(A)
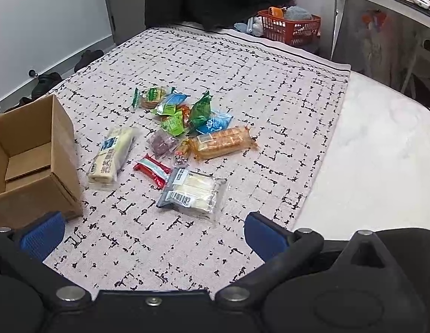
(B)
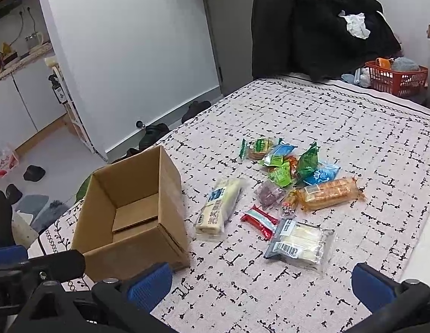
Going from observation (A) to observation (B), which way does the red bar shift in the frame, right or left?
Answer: Right.
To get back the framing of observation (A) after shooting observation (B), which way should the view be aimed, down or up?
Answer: Down.
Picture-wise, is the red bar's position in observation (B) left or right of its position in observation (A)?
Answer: Right.
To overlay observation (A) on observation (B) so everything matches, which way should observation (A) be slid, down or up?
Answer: Down.
